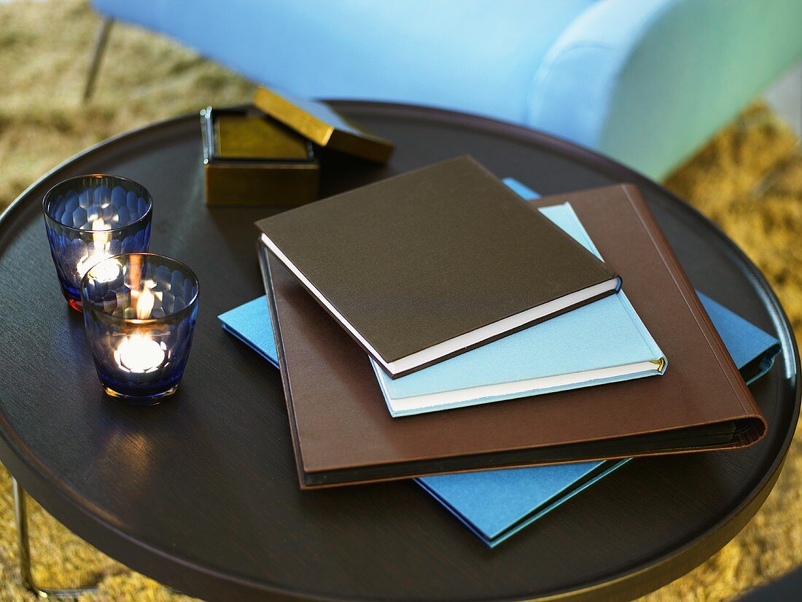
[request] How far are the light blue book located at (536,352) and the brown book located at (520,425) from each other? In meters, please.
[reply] Approximately 0.053 m.
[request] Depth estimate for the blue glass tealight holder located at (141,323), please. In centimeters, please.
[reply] Approximately 74.3 cm.
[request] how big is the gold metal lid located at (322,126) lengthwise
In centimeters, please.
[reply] Approximately 12.2 cm.
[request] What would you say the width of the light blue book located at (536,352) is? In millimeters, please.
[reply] Approximately 166 mm.
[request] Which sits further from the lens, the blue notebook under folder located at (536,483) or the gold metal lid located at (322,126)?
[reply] The gold metal lid.
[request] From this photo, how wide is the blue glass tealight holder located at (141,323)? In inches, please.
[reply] Approximately 2.7 in.
